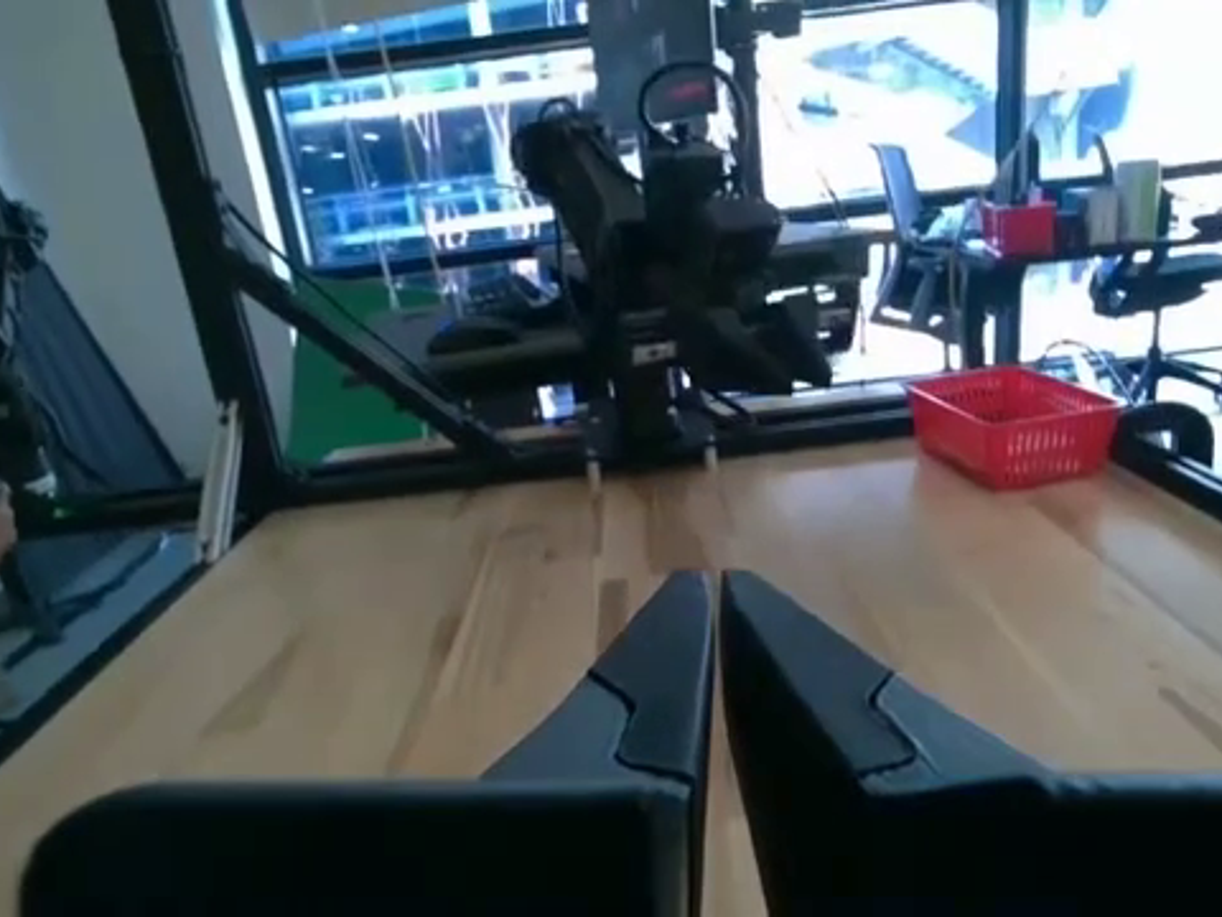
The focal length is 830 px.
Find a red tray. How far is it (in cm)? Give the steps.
Pixel: (1022, 429)
Edge pixels: (917, 427), (1113, 427)
Apparent span = 1113 − 917 = 196 px
Actual span ≈ 15.0 cm
Distance from the camera = focal length × actual span / apparent span = 830 × 15.0 / 196 = 63.5 cm
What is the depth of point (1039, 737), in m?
0.362
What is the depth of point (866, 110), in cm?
284.9
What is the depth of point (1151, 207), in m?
2.166
